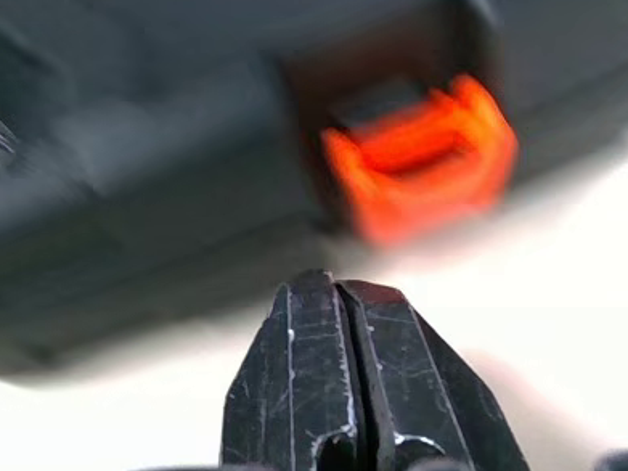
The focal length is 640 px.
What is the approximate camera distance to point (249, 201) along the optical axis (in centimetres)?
13.6

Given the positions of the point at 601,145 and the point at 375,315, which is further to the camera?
the point at 601,145

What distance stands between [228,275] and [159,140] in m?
0.040

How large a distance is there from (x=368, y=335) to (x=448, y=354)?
10mm

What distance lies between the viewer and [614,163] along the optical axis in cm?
16.3

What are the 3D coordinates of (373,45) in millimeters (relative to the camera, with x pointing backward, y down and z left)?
(-128, -37, -12)

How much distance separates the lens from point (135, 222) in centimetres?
13.4

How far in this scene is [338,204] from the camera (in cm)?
14.6

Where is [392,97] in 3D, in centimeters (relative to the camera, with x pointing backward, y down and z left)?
(-13.4, -2.8, -1.6)

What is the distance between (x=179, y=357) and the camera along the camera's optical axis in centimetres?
15.6

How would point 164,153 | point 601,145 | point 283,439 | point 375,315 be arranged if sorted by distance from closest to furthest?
point 283,439 < point 375,315 < point 164,153 < point 601,145

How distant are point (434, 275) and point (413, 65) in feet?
0.164

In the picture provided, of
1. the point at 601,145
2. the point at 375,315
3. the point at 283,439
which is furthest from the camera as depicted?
the point at 601,145

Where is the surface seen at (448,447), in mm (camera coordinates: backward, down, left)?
(-62, 21, -13)

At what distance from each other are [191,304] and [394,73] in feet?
0.238

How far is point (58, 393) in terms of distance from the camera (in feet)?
0.514

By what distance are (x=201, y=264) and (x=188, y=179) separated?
26 millimetres

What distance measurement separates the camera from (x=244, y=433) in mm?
65

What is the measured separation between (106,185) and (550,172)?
0.108 m

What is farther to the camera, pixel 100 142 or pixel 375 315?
pixel 100 142

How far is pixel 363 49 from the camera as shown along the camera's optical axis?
0.128m

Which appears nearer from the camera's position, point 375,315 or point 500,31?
point 375,315

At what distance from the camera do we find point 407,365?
0.073 m
